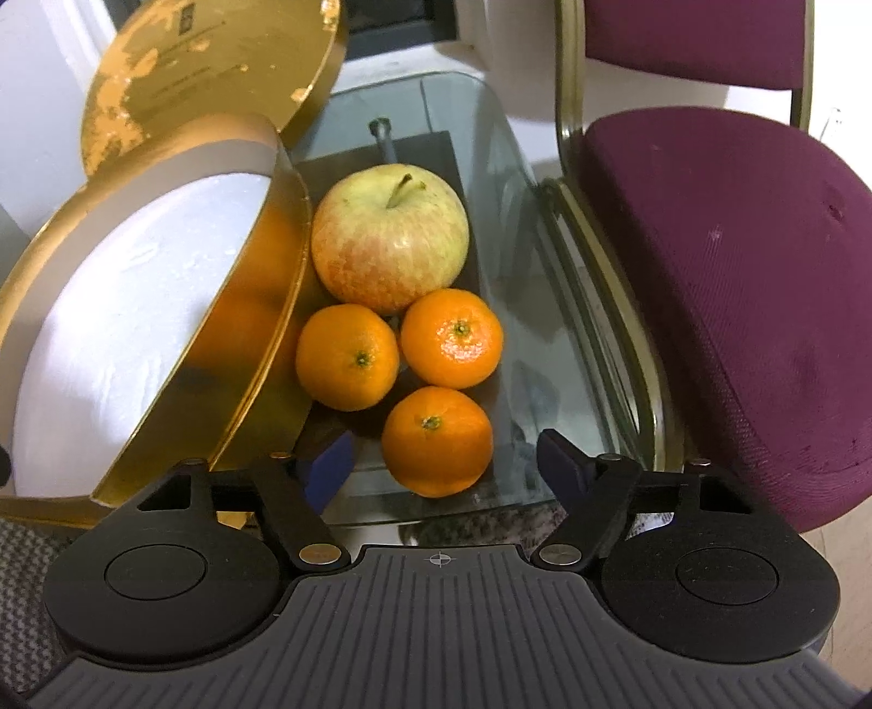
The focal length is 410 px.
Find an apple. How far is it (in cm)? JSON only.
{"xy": [390, 238], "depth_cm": 16.8}
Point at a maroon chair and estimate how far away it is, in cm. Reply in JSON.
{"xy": [736, 284], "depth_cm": 20.0}
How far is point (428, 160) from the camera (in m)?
0.39
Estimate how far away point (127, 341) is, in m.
0.23
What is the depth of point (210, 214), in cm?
27.6
